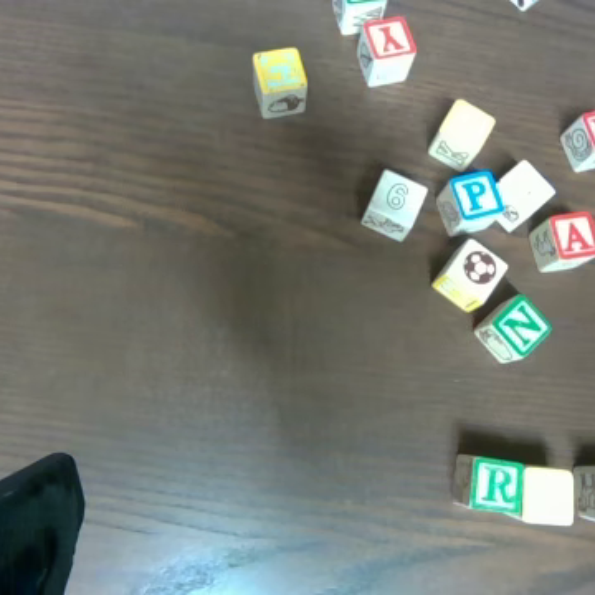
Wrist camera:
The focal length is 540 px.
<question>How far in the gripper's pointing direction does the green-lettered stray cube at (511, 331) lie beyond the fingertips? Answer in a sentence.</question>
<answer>The forward distance from the fingertips along the approach axis to the green-lettered stray cube at (511, 331) is 0.209 metres.</answer>
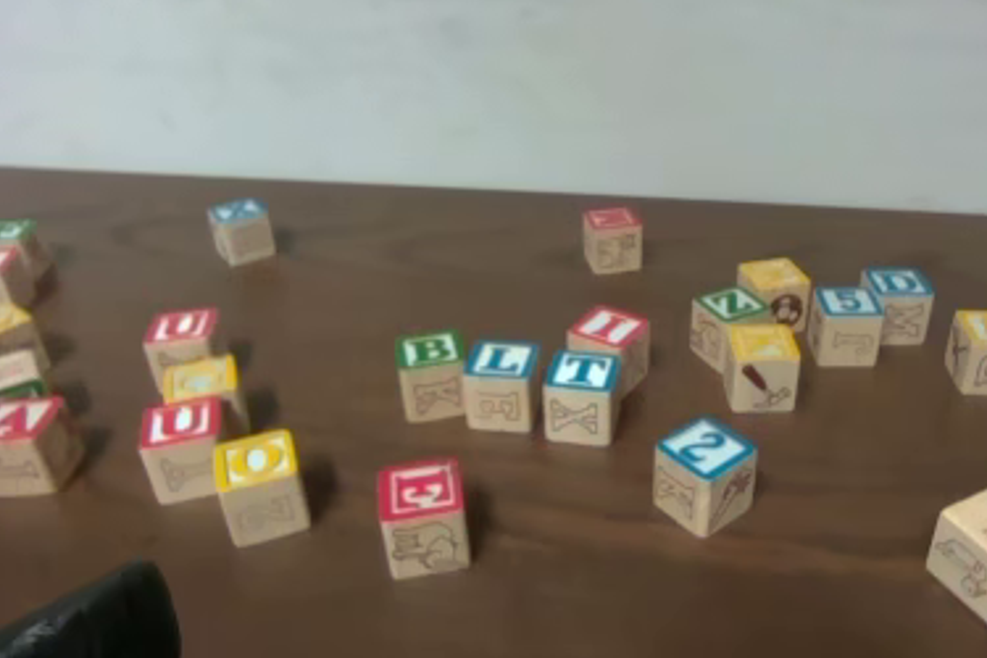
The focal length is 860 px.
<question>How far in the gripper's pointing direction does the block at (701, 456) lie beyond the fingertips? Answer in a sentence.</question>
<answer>The forward distance from the fingertips along the approach axis to the block at (701, 456) is 0.207 metres.</answer>
